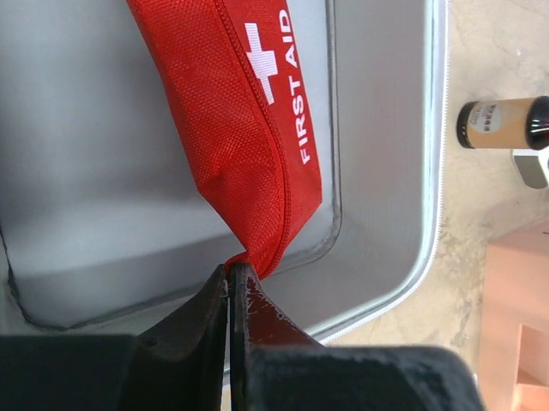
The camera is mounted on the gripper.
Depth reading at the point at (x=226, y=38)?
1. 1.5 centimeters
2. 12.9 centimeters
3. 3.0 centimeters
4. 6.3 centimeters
2.
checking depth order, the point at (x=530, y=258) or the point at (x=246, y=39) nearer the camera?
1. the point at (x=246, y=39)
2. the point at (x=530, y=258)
1.
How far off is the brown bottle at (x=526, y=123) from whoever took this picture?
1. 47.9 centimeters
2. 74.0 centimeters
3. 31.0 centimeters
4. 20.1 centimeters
3.
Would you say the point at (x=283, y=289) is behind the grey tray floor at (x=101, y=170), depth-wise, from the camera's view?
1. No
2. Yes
2.
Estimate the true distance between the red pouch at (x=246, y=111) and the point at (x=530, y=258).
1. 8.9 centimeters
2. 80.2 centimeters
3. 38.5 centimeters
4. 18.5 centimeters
3.
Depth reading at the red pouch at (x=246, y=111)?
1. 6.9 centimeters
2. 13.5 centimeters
2.
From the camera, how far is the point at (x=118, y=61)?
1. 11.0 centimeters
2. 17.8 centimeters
2.
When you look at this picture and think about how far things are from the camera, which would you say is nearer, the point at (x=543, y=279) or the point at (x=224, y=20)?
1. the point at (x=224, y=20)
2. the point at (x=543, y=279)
1.
